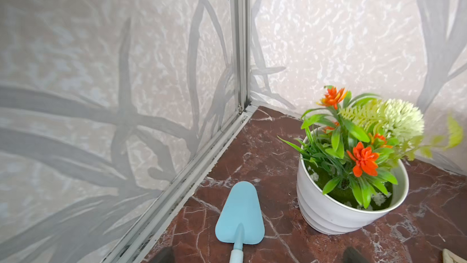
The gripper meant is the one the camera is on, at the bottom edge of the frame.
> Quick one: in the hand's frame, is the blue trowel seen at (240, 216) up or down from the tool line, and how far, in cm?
13.0 down
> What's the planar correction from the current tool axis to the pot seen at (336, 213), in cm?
8.6 right / 6.7 down
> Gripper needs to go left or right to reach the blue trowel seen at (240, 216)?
left
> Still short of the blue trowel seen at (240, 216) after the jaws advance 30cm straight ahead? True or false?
false
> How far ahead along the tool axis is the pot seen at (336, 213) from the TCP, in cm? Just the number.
9.8
